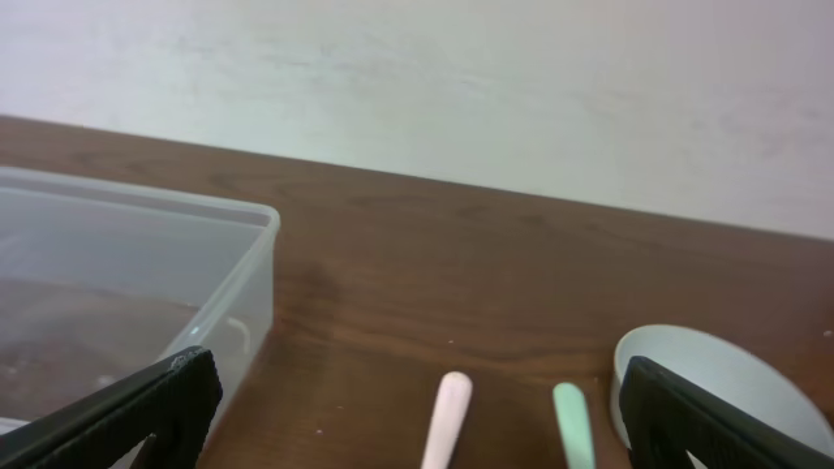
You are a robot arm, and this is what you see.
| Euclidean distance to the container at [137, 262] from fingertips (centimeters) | 33.6 |
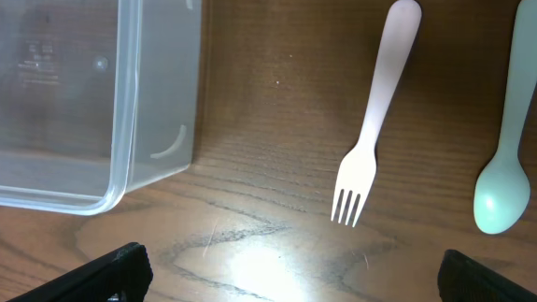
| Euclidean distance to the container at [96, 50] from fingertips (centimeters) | 24.7 |
